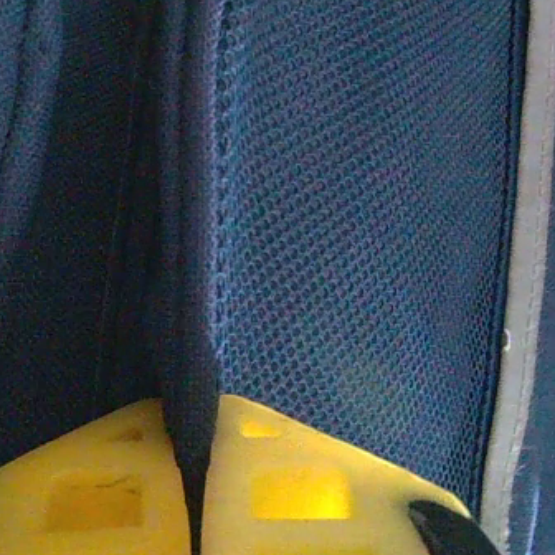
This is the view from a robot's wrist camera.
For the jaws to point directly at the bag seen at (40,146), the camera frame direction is up.
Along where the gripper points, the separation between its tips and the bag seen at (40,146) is twenty-eight millimetres.
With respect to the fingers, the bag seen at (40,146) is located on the left.
